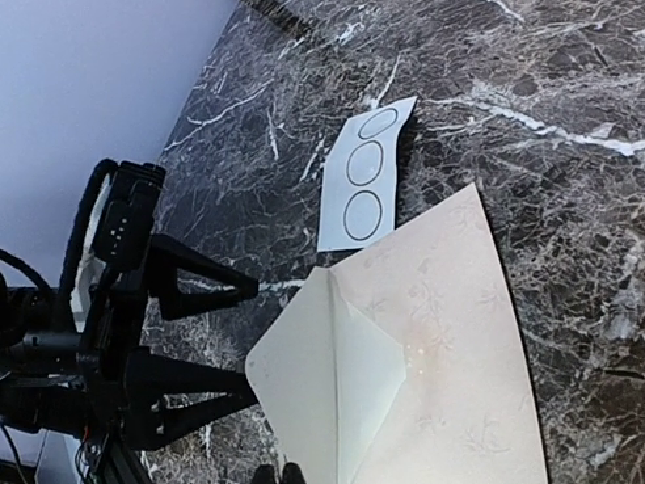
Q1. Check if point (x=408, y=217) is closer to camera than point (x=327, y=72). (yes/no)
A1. Yes.

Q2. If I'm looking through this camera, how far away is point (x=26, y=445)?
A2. 24.6 inches.

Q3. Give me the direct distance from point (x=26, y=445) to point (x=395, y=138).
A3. About 31.3 inches, straight-line.

